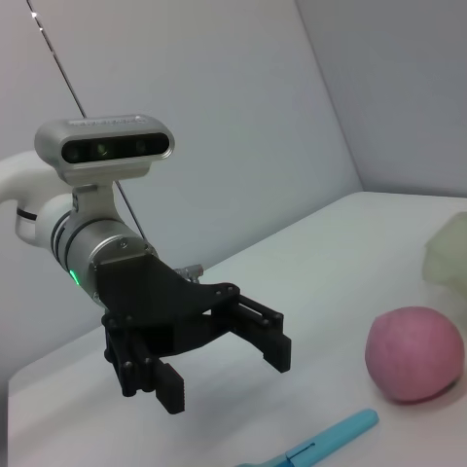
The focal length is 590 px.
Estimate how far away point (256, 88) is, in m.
0.898
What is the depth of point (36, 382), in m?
0.731
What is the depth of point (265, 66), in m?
0.898
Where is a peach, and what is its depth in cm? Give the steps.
Location: (414, 353)
Endpoints: (365, 355), (464, 355)
Size in the image = 464 - 365 = 99 px
True size ≈ 6.4 cm
Depth = focal length * true size / size in the image = 590 * 6.4 / 99 = 38.1 cm
